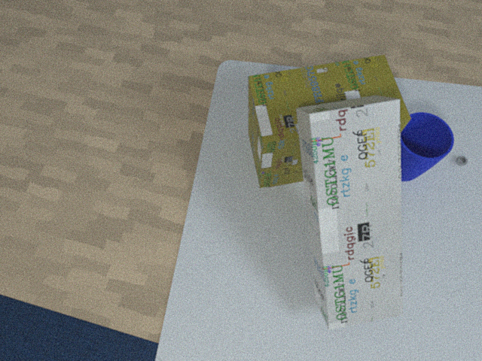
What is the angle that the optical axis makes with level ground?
68°.
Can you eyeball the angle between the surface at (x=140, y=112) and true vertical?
90°.
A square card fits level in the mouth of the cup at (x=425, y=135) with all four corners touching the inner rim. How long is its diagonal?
1.8 inches.
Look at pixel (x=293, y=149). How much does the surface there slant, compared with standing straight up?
0°.
